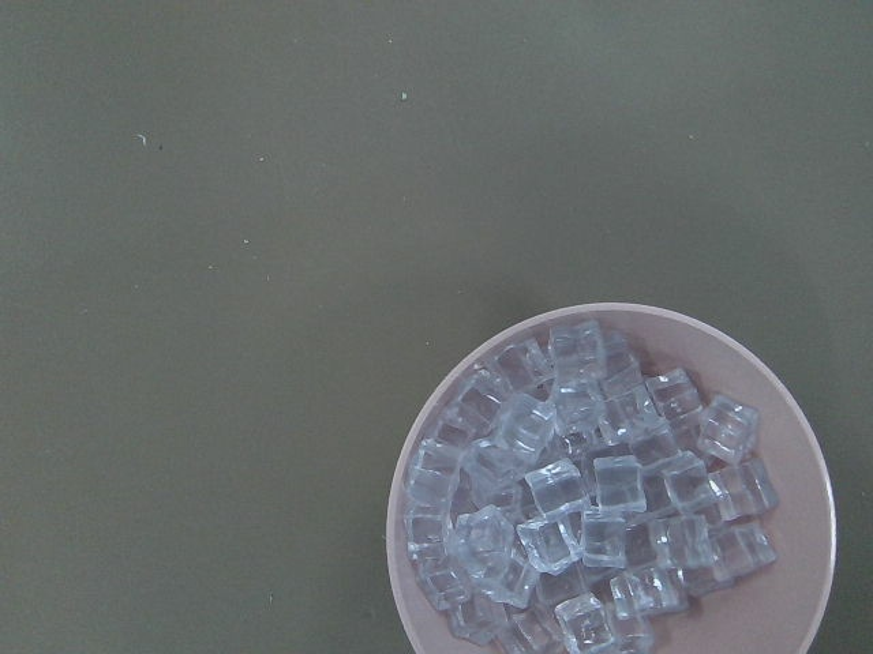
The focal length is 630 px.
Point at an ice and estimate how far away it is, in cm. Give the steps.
Location: (729, 423)
Edge pixels: (717, 457), (739, 403)
Apparent span = sqrt((739 - 717)^2 + (457 - 403)^2) = 58 px
Actual span: about 2.9 cm
Depth = focal length * actual span / apparent span = 630 * 2.9 / 58 = 31.5 cm
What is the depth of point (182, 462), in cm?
35.7
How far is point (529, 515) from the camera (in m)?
0.31
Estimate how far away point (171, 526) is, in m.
0.35
